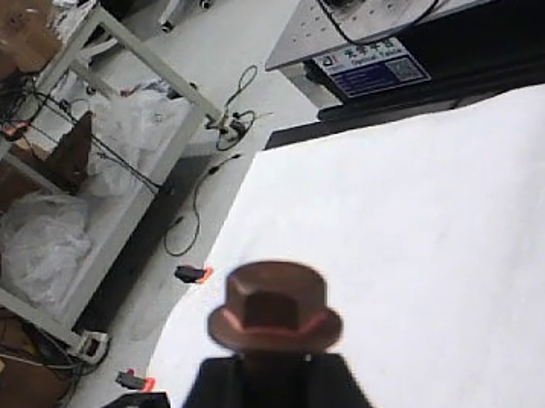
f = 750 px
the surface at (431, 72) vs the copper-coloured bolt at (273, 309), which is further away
The surface at (431, 72), by depth.
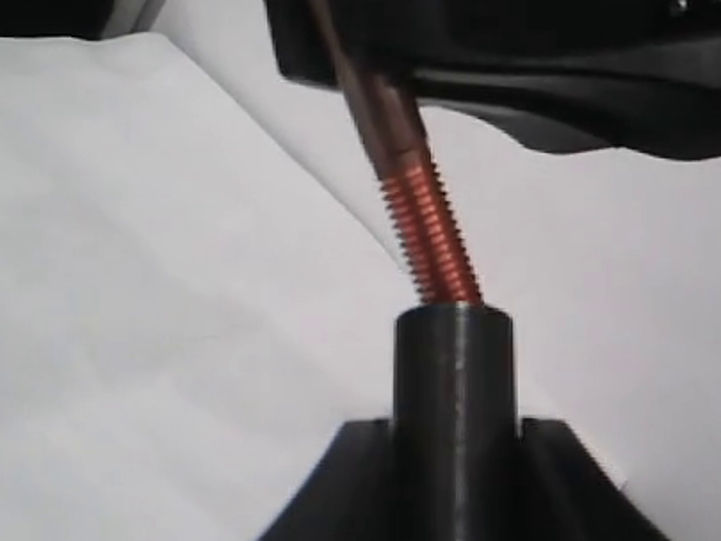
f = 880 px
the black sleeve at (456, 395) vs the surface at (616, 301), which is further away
The surface at (616, 301), by depth.
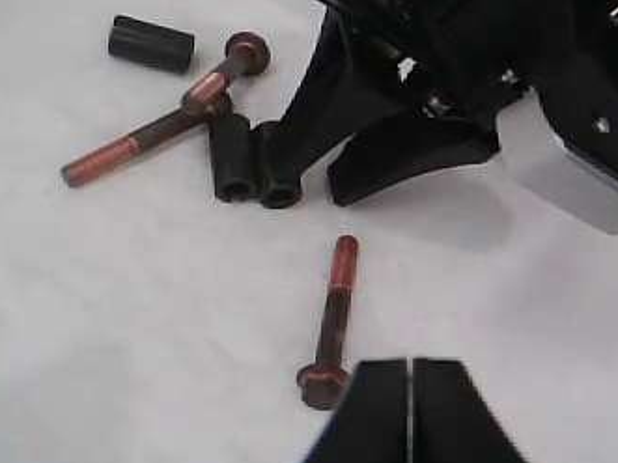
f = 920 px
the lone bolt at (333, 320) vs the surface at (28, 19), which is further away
The surface at (28, 19), by depth.
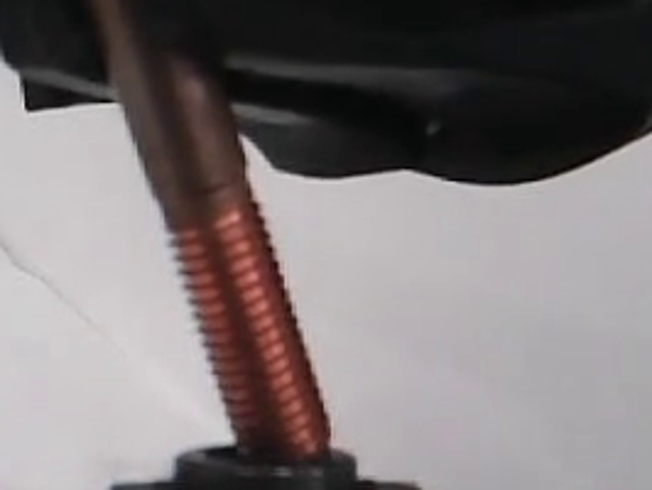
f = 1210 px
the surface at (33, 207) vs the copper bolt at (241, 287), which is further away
The surface at (33, 207), by depth.
